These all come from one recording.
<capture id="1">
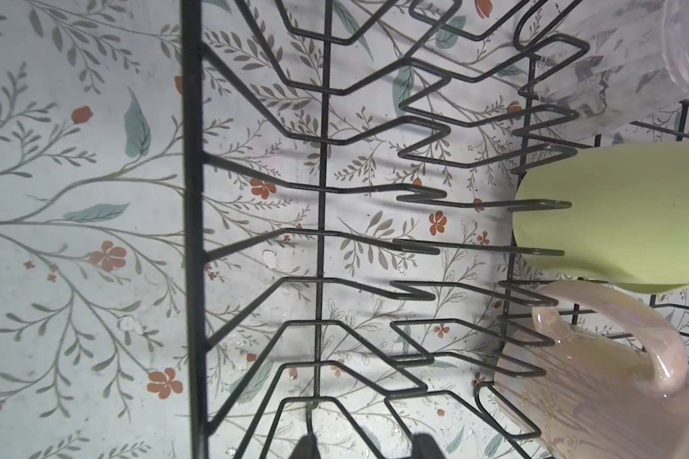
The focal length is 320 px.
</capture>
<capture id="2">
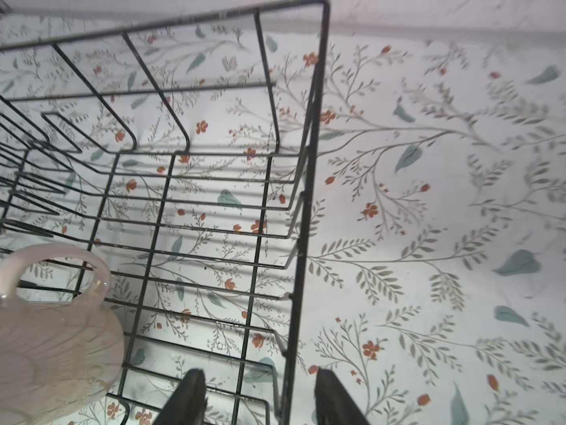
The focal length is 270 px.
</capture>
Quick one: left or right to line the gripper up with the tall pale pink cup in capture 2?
left
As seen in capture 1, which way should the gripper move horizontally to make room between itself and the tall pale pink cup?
left
